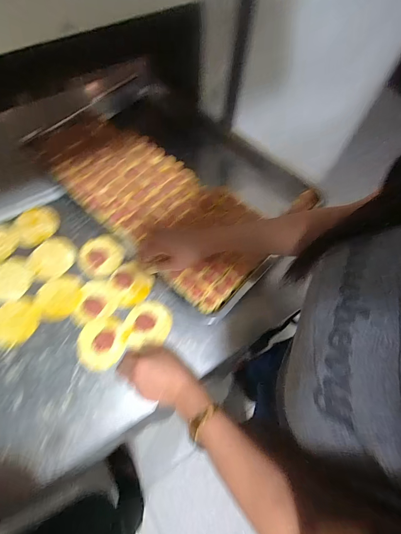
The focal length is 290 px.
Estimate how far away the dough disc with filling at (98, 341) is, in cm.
50.8
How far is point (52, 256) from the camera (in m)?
0.560
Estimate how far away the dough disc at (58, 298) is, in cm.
54.3
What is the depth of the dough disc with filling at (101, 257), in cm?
57.2
